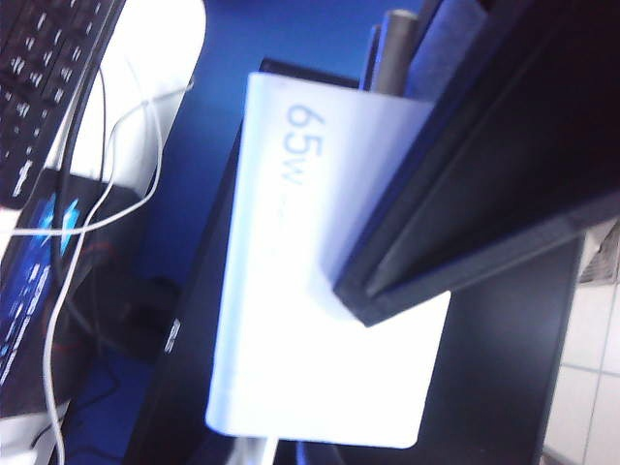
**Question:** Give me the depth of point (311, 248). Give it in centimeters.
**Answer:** ~8.8cm.

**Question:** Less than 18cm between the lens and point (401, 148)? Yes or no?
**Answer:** Yes.

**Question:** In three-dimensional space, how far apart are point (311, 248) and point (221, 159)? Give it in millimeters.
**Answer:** ~580mm.

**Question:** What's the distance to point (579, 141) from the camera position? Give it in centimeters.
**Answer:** ~7.6cm.

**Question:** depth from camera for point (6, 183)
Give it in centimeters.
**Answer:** ~33.8cm.

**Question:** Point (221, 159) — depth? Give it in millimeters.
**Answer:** ~641mm.

